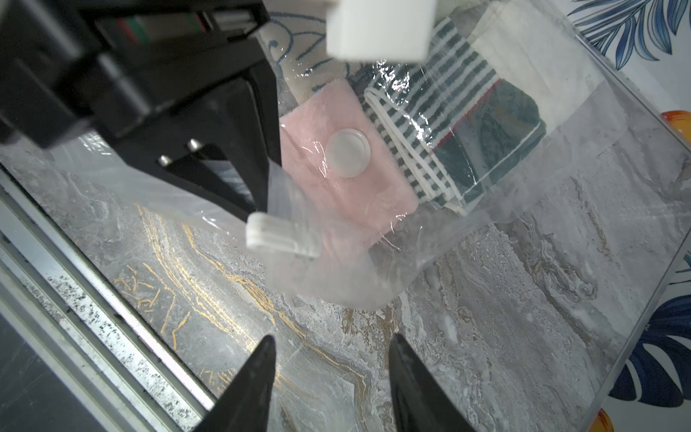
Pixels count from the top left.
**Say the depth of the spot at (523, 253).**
It's about 348mm away.

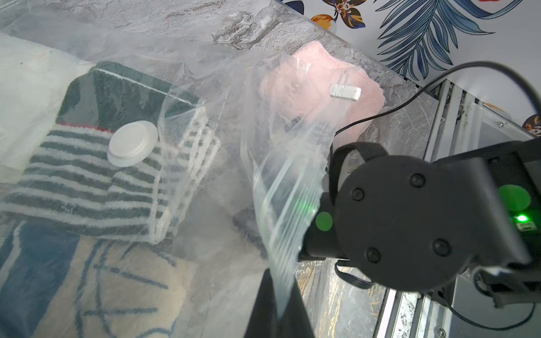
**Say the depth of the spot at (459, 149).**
It's about 384mm away.

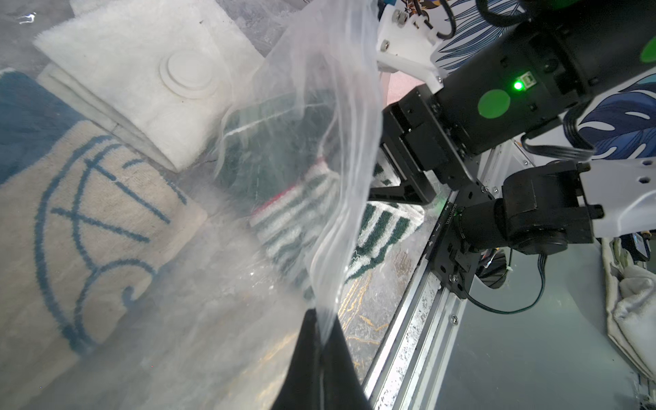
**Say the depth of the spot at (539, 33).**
It's about 125mm away.

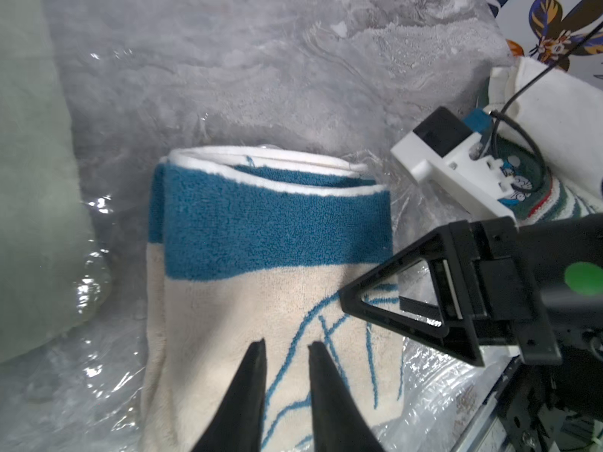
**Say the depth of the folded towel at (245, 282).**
It's about 159mm away.

